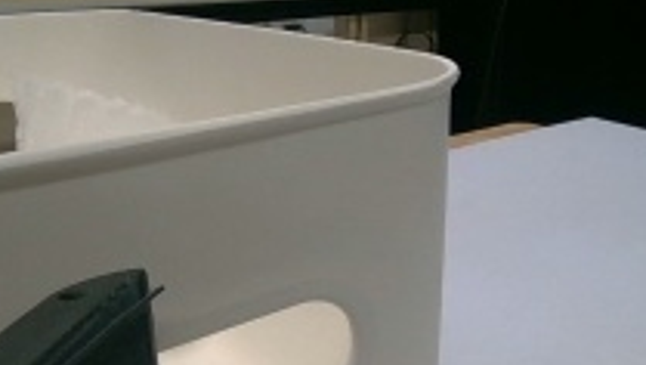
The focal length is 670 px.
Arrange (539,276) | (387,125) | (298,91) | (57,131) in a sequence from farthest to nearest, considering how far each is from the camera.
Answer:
1. (539,276)
2. (57,131)
3. (298,91)
4. (387,125)

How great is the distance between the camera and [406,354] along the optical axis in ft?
0.490

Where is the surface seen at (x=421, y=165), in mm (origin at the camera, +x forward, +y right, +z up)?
(136, 20, 3)

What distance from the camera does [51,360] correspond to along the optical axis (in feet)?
0.229

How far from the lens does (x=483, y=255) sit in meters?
0.408

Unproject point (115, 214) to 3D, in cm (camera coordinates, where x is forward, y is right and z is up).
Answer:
(10.1, -3.0, -0.5)

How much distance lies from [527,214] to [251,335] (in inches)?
9.95

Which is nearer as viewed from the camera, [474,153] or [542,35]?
[474,153]

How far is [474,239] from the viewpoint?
1.410 ft

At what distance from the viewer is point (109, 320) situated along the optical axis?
0.080 m

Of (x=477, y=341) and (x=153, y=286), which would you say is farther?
(x=477, y=341)

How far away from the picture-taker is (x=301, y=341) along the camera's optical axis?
0.861ft

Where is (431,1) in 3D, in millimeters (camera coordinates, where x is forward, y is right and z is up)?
(1479, 239, 388)

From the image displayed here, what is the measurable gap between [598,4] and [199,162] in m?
1.518

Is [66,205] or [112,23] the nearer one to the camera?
[66,205]

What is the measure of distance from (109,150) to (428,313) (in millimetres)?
84

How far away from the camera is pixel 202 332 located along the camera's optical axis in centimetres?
11.5

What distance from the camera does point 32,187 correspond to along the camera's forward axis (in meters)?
0.094

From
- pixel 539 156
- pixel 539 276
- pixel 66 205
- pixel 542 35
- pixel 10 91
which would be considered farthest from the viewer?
pixel 542 35

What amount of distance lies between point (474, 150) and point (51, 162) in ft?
1.851

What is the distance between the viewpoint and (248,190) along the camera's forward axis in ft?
0.367

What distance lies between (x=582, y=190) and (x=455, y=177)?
4.03 inches
